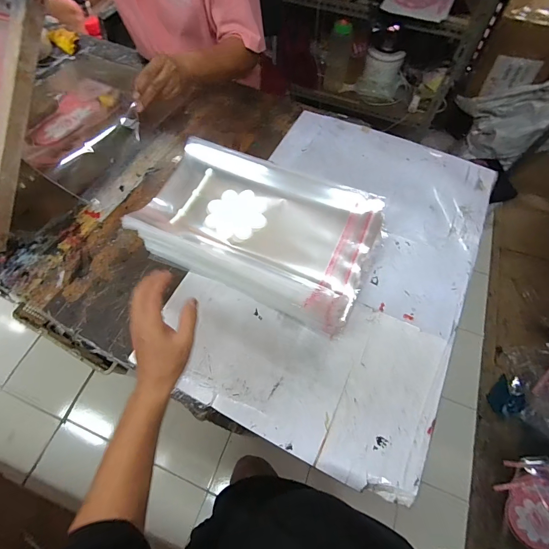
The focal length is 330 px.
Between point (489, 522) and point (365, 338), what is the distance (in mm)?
1038

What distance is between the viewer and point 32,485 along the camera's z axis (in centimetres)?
115.5

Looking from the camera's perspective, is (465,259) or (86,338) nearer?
(86,338)

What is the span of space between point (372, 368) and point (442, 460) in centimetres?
94.0

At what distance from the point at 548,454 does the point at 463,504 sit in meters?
0.356

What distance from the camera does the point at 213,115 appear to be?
2.770 feet

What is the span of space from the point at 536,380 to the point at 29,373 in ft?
6.471

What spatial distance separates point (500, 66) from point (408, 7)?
1.683ft

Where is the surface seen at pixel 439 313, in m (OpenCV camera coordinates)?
(0.277, 0.065, 0.580)

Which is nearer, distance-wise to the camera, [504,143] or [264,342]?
[264,342]

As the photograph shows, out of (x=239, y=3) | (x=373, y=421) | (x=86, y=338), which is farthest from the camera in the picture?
(x=239, y=3)

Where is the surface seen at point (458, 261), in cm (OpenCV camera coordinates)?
(33.7, -2.6, 63.0)

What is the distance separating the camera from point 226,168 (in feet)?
2.210

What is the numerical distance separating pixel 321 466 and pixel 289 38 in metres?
1.644

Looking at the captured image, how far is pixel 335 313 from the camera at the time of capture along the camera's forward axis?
512mm

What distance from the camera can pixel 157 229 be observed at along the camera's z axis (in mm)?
599

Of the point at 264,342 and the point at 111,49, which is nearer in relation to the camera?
the point at 264,342

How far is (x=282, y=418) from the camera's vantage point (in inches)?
19.98

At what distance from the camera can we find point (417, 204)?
2.314ft

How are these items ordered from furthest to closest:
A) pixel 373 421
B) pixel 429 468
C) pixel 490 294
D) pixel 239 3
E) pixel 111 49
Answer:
pixel 490 294
pixel 429 468
pixel 111 49
pixel 239 3
pixel 373 421

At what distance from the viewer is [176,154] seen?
0.767 metres

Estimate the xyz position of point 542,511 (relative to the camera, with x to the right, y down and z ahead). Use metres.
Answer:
(0.838, 0.744, 1.117)

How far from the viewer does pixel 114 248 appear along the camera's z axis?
25.32 inches
